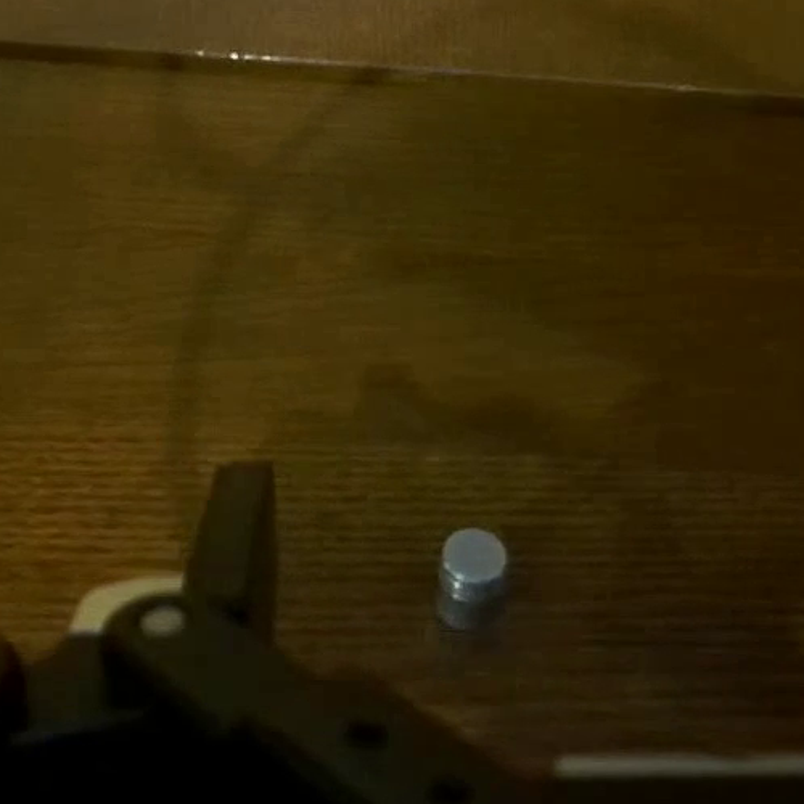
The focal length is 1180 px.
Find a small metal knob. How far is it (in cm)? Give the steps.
Location: (471, 553)
Endpoints: (468, 628), (476, 529)
Size in pixels = sqrt((476 - 468)^2 + (628 - 529)^2) = 99 px
Actual size: about 1.8 cm
Depth = focal length * actual size / size in pixels = 1180 * 1.8 / 99 = 21.5 cm
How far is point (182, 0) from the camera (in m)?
0.349
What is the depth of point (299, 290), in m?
0.270
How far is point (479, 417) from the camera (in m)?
0.246
